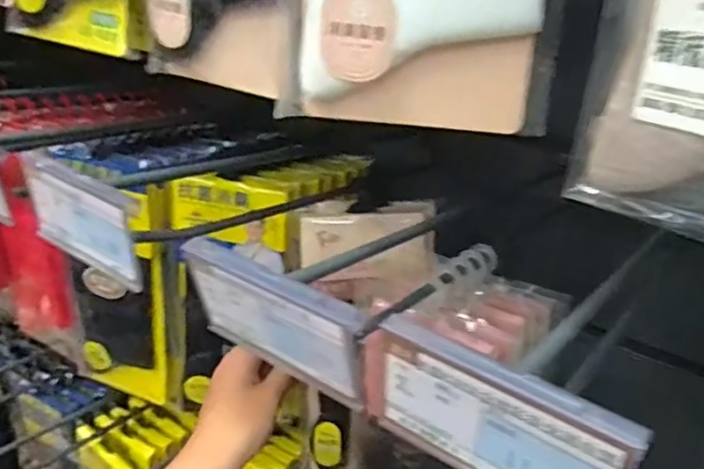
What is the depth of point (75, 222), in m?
0.27
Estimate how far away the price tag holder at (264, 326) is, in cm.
22.0
